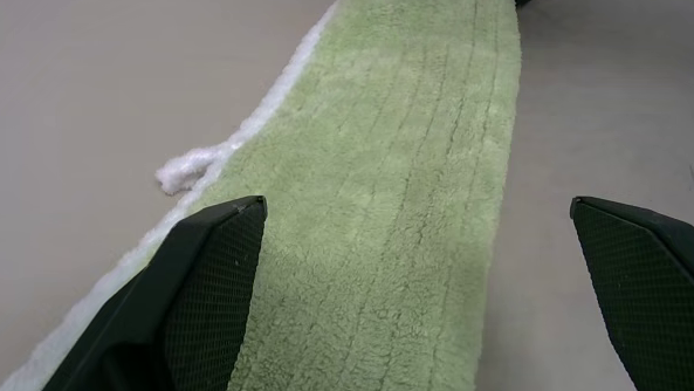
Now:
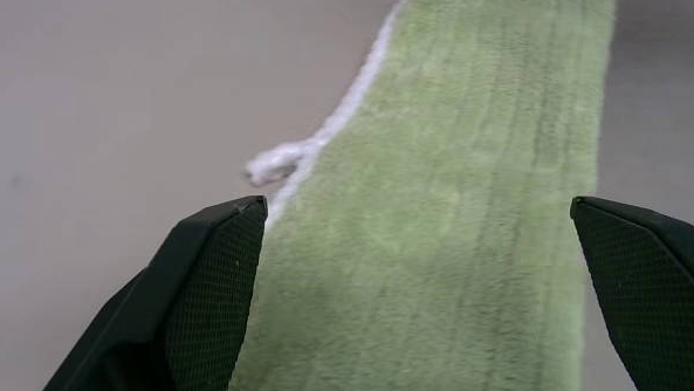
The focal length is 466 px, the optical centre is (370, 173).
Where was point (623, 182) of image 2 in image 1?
[536, 187]
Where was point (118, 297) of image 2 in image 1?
on the gripper
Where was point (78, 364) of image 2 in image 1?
on the gripper
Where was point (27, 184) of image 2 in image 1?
out of view
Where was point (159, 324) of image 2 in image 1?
on the gripper
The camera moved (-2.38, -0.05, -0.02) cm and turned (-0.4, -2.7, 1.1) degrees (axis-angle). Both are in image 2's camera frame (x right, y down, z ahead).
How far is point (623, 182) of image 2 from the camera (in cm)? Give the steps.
In image 1: (536, 187)
Lens distortion: small
Without the rotation = (536, 187) rotated by (0.4, 2.7, -1.1) degrees = (561, 181)
Shift in x = 561 - 623 = -62 px
Pixels from centre = 561 - 370 = 191 px
Depth = (focal length * move right - pixels from centre * move ahead) / shift = (466 * (-2.38) - 191 * (-0.02)) / (-62) = (-1109.08 - (-3.82)) / (-62) = -1105.26 / (-62) = 17.8 cm
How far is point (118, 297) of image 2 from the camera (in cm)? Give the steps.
In image 1: it moves with the camera, so can't triangulate
Depth by eye ~ 6.5 cm
